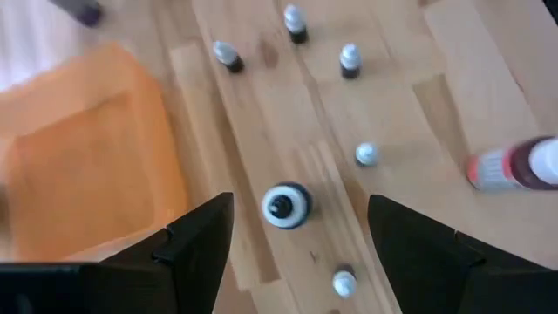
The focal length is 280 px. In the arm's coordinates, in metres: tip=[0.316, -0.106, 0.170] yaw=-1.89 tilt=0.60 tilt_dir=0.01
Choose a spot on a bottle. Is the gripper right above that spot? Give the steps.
Bottle: at (520, 167)
Where the gripper would land: (331, 216)
Error right in the picture ≈ 0.126 m
Error up in the picture ≈ 0.029 m
Picture right, in the arm's axes = (cos(yaw), sin(yaw)) = (cos(-1.89), sin(-1.89)) = (-0.314, -0.949)
Picture up, in the arm's axes = (-sin(yaw), cos(yaw)) = (0.949, -0.314)
Move = error right · picture right + error up · picture up = 0.126 · (-0.314, -0.949) + 0.029 · (0.949, -0.314) = (-0.012, -0.129) m
New position = tip + move = (0.316, -0.106) + (-0.012, -0.129) = (0.304, -0.235) m
Length of the move = √((-0.012)² + (-0.129)²) = 0.130 m
Lined up (within 0.02 m)? 0.130 ≥ 0.02, so no
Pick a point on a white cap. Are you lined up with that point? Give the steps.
White cap: at (543, 157)
Where the gripper would land: (331, 216)
Error right in the picture ≈ 0.131 m
Error up in the picture ≈ 0.032 m
Picture right, in the arm's axes = (cos(yaw), sin(yaw)) = (cos(-1.89), sin(-1.89)) = (-0.314, -0.949)
Picture up, in the arm's axes = (-sin(yaw), cos(yaw)) = (0.949, -0.314)
Move = error right · picture right + error up · picture up = 0.131 · (-0.314, -0.949) + 0.032 · (0.949, -0.314) = (-0.011, -0.134) m
New position = tip + move = (0.316, -0.106) + (-0.011, -0.134) = (0.305, -0.240) m
Length of the move = √((-0.011)² + (-0.134)²) = 0.134 m
Lined up (within 0.02 m)? 0.134 ≥ 0.02, so no
